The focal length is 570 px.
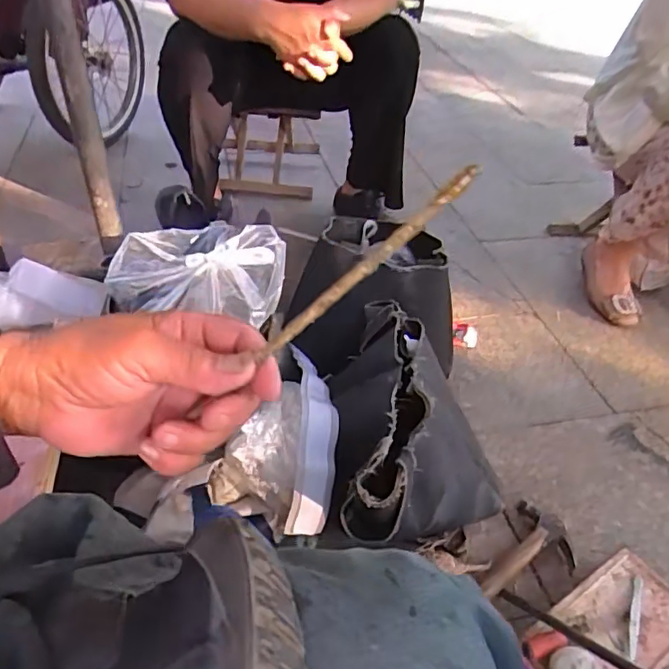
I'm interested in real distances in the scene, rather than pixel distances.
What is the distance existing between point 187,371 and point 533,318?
40.28 inches

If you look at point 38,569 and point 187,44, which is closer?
point 38,569

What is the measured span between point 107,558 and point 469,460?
1.825 ft

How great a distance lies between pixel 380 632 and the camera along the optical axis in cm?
27.5

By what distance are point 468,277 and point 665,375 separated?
42.4cm

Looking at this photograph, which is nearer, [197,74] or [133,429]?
[133,429]

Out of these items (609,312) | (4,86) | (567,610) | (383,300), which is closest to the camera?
(567,610)

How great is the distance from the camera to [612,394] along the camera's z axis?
0.996 metres

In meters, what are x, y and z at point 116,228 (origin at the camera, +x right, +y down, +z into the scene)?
(-0.373, -0.182, 0.970)

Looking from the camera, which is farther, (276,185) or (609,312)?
(276,185)

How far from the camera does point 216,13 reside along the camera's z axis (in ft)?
3.297

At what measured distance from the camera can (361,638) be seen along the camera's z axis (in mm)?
274

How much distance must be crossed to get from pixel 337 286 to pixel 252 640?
0.147 m

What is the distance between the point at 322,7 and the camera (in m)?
0.877

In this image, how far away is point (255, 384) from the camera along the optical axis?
27.8cm

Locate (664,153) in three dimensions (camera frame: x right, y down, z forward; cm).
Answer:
(55.4, -30.4, 95.1)

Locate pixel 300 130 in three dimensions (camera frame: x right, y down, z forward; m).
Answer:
(-0.097, -0.572, 1.585)

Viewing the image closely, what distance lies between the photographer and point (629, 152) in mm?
1014

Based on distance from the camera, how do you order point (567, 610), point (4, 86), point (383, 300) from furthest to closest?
point (4, 86) → point (383, 300) → point (567, 610)

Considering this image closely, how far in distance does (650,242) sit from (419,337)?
542mm

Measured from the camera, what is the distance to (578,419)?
957 mm

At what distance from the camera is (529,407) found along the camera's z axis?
0.973m

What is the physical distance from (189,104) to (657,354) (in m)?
1.056
